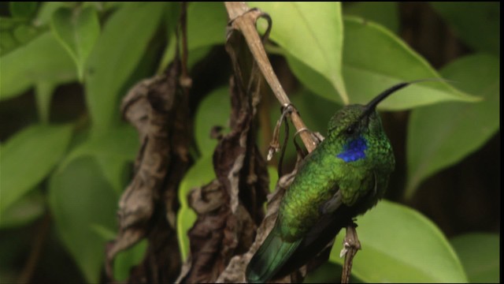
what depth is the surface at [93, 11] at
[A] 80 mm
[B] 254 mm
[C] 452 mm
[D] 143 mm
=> [C] 452 mm
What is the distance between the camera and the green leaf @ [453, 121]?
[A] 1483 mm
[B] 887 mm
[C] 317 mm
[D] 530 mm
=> [D] 530 mm
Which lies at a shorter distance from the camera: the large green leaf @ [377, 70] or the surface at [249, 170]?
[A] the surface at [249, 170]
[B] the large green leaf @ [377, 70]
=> [A] the surface at [249, 170]
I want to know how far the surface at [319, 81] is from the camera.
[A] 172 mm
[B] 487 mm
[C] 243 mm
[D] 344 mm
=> [B] 487 mm
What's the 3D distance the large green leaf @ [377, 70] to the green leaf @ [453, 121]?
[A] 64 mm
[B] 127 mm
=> [A] 64 mm
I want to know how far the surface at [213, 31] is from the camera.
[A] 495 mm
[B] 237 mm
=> [A] 495 mm
